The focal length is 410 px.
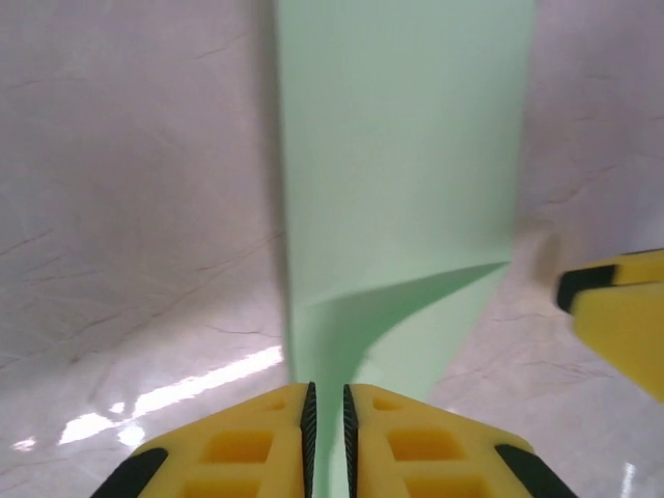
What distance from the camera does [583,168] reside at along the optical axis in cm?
18.1

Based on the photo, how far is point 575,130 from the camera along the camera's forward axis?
0.174 metres

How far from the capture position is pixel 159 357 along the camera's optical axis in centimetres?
11.6

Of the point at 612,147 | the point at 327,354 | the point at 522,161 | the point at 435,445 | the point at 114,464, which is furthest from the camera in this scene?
the point at 612,147

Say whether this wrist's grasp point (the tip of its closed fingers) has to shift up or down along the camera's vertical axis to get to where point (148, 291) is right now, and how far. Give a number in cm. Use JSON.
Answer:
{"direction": "up", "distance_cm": 2.4}

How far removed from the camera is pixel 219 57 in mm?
108

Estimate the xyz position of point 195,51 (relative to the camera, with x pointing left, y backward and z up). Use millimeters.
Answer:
(34, -106, 52)

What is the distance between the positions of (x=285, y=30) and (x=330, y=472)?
150 mm

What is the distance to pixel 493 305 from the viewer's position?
0.563 feet

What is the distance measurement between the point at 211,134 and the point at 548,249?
0.151 metres

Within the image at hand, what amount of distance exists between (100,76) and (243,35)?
0.038 m

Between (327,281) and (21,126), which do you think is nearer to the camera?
(21,126)

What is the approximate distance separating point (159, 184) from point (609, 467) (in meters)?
0.290

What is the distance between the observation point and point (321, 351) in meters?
0.139

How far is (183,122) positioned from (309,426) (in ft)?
0.268

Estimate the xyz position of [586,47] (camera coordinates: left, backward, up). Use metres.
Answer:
(-0.109, -0.168, 0.085)

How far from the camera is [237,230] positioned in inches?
4.69

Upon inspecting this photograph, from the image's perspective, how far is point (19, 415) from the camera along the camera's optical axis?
103 mm

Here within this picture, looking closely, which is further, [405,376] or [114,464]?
[405,376]

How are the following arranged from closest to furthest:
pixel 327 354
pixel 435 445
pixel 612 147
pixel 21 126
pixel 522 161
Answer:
pixel 435 445, pixel 21 126, pixel 327 354, pixel 522 161, pixel 612 147

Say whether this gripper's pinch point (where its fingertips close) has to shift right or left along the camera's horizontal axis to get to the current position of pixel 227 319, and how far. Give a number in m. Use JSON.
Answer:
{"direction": "left", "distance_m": 0.030}

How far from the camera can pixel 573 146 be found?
17.5 centimetres

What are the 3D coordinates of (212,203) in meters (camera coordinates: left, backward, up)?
(0.032, -0.115, 0.013)

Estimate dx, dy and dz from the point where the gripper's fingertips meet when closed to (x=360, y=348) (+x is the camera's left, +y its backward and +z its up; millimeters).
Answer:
(-11, -53, 0)

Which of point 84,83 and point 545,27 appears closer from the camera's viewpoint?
point 84,83

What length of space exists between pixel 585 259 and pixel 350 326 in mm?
129

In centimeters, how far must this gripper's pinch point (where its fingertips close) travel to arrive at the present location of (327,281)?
4.9
